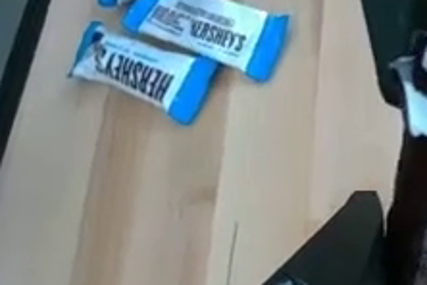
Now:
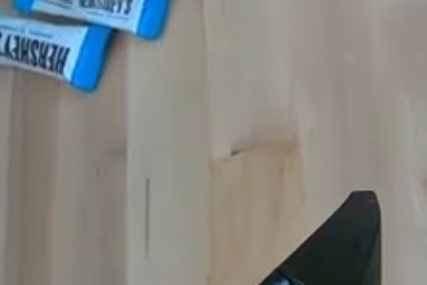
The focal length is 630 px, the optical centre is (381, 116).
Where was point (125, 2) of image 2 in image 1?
[238, 39]
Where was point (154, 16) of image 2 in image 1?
[266, 57]
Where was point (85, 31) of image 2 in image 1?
[192, 62]
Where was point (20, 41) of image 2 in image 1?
[123, 61]
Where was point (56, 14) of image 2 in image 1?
[165, 39]
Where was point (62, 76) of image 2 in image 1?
[160, 103]
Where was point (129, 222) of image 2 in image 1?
[209, 272]
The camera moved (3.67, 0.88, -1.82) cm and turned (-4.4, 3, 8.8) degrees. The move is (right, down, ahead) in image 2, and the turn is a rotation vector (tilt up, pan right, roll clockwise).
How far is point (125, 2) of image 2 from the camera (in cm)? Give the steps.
Same point in image 1: (238, 39)
Lens distortion: small
Corrected for the turn = (238, 39) rotated by (4.4, -3, -8.8) degrees = (187, 14)
Parallax in x = 187 - 125 = 62 px
Pixels from centre = 187 - 381 = -194 px
Depth = (focal length * move right - pixels from centre * move ahead) / parallax = (630 * 3.67 - (-194) * (-1.82)) / 62 = (2312.1 - 353.08) / 62 = 1959.02 / 62 = 31.6 cm
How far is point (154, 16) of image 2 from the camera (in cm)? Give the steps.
Same point in image 1: (266, 57)
Lens distortion: small
Corrected for the turn = (266, 57) rotated by (4.4, -3, -8.8) degrees = (219, 28)
Parallax in x = 219 - 154 = 65 px
Pixels from centre = 219 - 381 = -162 px
Depth = (focal length * move right - pixels from centre * move ahead) / parallax = (630 * 3.67 - (-162) * (-1.82)) / 65 = (2312.1 - 294.84) / 65 = 2017.26 / 65 = 31.0 cm
